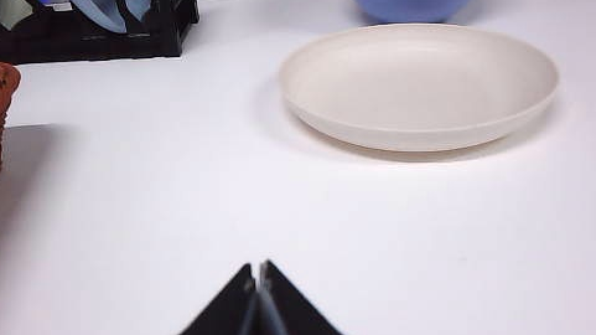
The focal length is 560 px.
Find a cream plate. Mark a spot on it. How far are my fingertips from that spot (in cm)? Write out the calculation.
Where the fingertips would meet: at (263, 303), depth ~ 12.3 cm
Cream plate: at (390, 87), depth ~ 44.3 cm
Forward = object depth - fingertip depth = 44.3 - 12.3 = 32.0 cm
Right of the fingertips ~ 10.4 cm
Down from the fingertips ~ -9.5 cm
Straight-line distance = sqrt(forward**2 + right**2 + down**2) = sqrt(32.0**2 + 10.4**2 + (-9.5)**2) = 35.0 cm
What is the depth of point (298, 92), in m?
0.438
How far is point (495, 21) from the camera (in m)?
0.557
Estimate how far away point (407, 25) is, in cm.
49.5
